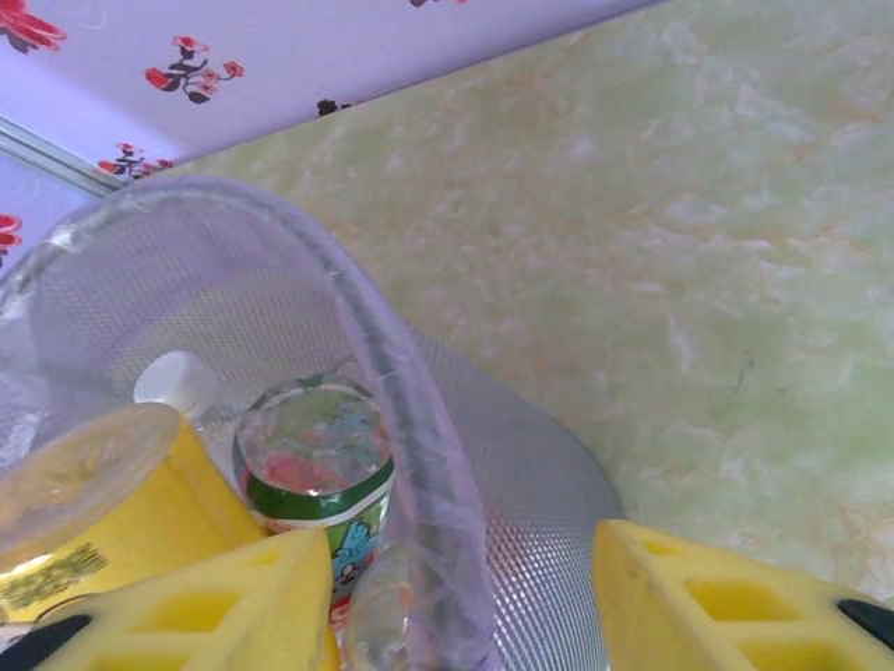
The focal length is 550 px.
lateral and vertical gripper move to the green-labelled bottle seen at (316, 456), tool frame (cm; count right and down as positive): [-5, 5]
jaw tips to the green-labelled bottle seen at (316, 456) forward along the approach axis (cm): 9
